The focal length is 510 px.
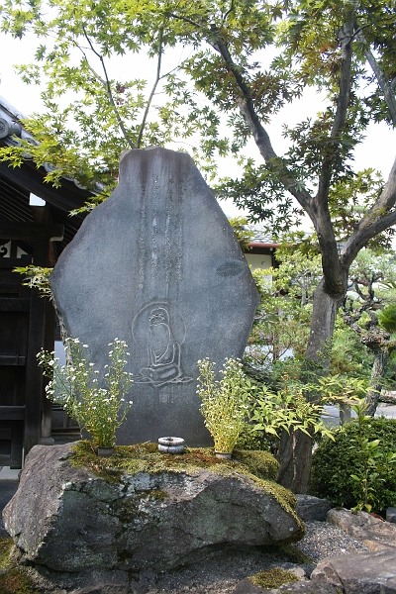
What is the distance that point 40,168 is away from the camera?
620cm

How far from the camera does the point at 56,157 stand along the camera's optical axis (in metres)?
5.98

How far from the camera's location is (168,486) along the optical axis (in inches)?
138

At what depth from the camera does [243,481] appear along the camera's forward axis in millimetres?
3627

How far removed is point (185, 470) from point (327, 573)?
111 cm

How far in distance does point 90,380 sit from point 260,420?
5.16 ft

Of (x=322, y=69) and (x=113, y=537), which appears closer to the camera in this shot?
(x=113, y=537)

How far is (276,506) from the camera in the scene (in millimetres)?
3625

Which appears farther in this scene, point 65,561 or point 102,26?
point 102,26

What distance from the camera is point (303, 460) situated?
5965 mm

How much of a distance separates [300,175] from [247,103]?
1.70m

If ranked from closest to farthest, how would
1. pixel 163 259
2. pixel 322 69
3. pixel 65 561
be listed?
pixel 65 561 → pixel 163 259 → pixel 322 69

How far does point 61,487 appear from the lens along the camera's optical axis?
3.27m

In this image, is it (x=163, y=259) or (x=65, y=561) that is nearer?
(x=65, y=561)

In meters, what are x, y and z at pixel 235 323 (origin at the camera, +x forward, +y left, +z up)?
(5.03, -0.37, -0.26)

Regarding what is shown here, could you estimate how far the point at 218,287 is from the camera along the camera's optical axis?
16.6 feet

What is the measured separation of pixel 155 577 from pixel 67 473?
0.91 m

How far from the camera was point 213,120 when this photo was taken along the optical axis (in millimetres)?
8172

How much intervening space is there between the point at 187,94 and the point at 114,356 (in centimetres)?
517

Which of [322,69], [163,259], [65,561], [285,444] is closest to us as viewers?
[65,561]

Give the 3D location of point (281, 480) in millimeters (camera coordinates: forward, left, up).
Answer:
(5988, -982, -2156)

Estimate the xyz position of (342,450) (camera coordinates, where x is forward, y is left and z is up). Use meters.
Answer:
(6.02, -1.70, -1.82)

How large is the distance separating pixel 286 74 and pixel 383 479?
17.8 ft
